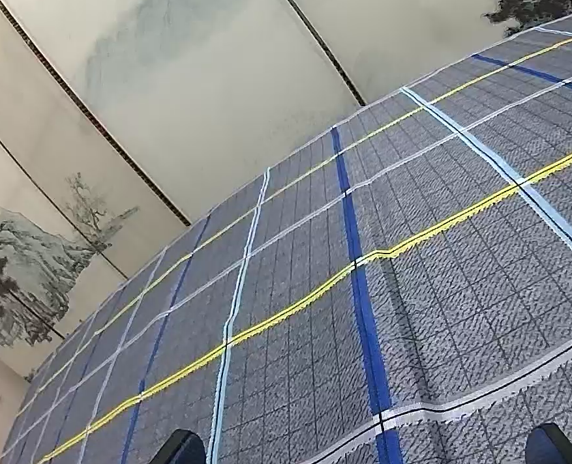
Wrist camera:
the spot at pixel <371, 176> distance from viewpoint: 0.324 metres.
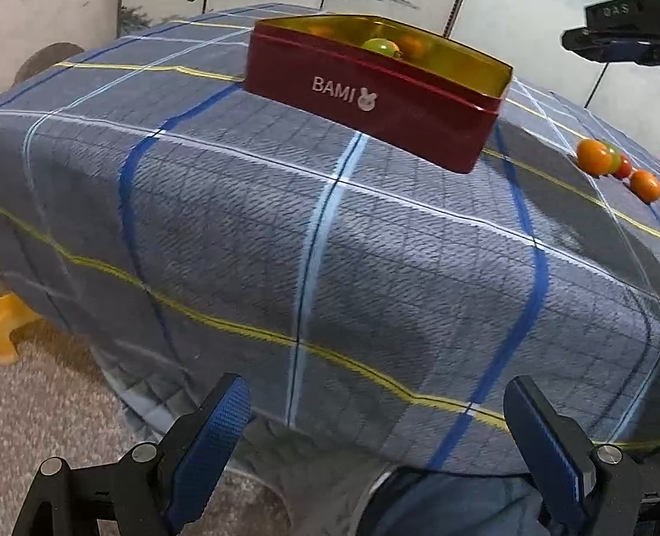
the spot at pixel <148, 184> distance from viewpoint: 0.161 metres.
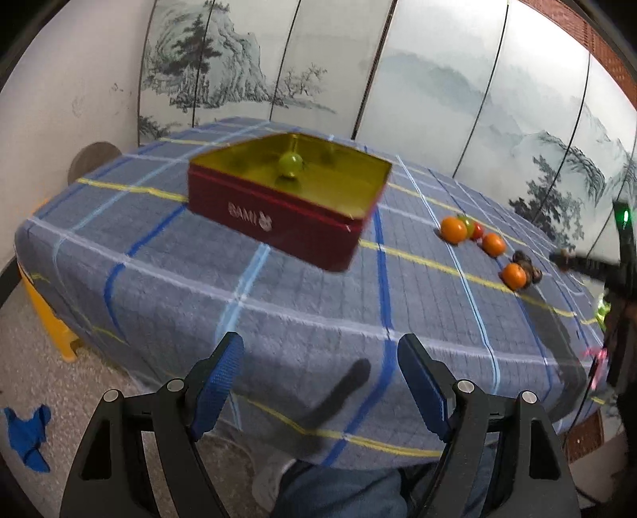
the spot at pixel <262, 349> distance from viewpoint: 0.139 metres.
